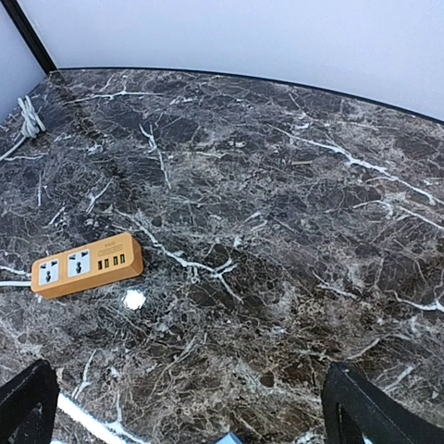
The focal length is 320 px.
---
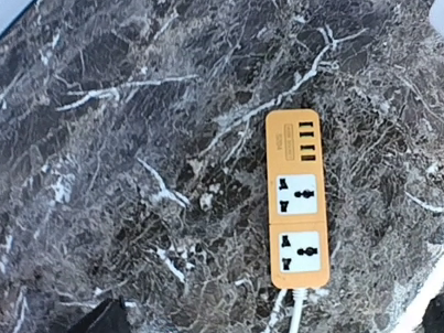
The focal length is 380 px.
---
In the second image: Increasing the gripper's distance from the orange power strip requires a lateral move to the left.
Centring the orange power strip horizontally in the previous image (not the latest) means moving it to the right.
